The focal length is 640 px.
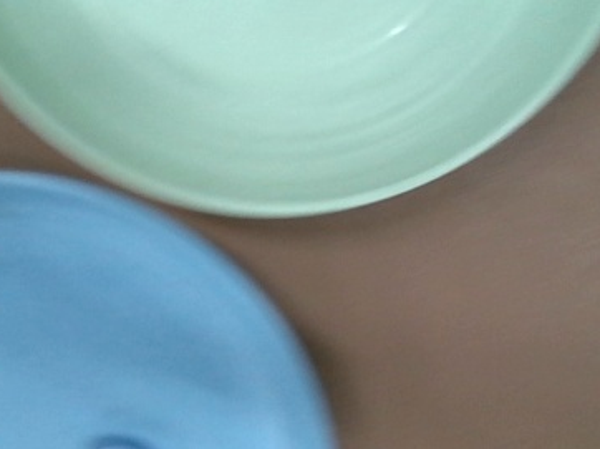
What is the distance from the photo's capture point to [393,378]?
0.718ft

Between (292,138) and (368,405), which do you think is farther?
(368,405)

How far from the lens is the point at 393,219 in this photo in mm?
212

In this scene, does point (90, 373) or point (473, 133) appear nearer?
point (473, 133)

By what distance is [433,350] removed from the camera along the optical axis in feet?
0.713

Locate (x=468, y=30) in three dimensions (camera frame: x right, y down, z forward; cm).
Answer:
(5.0, -5.8, 19.8)

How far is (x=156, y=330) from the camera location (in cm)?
21.4

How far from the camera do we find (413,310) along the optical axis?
8.49 inches

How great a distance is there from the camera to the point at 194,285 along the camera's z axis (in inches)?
8.27

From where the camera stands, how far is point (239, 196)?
0.603 ft

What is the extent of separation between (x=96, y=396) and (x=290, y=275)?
0.081 m

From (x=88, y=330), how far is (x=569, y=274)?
0.532 ft

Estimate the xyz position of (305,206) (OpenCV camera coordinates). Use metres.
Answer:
(0.001, -0.005, 0.181)

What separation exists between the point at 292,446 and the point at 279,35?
13.5 cm

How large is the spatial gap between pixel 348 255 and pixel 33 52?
11.6cm

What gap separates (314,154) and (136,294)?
0.249 feet

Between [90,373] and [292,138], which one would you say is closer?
[292,138]

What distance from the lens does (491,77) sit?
0.193 metres

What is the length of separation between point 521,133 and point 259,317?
0.102 meters

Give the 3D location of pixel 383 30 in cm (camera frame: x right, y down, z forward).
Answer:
(2.5, -5.9, 20.1)

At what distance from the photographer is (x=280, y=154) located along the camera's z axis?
19.2 cm
